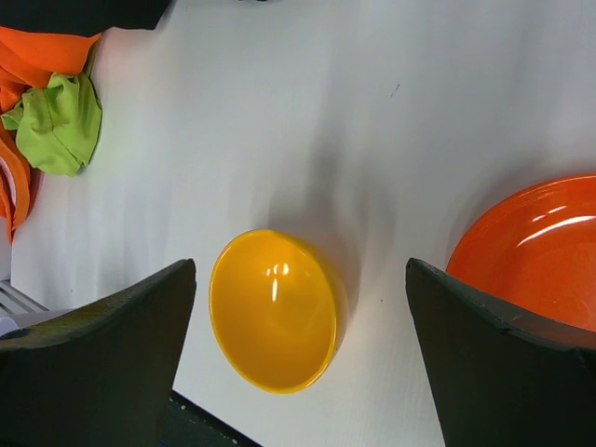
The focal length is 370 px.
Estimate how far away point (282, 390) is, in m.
0.238
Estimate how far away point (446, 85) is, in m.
0.231
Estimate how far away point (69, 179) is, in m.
0.523
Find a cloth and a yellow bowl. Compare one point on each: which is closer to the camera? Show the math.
Cloth: at (60, 121), depth ~ 43.2 cm
Yellow bowl: at (275, 307), depth ~ 29.0 cm
Depths: 29.0 < 43.2
Closer to the camera: yellow bowl
